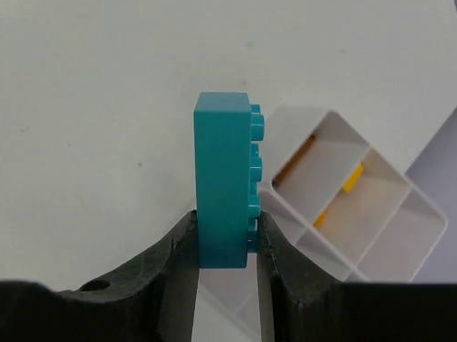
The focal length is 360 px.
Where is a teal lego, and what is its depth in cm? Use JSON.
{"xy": [228, 124], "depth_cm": 11.5}
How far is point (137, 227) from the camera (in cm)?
31.4
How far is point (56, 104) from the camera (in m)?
0.26
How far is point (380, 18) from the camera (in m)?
0.40
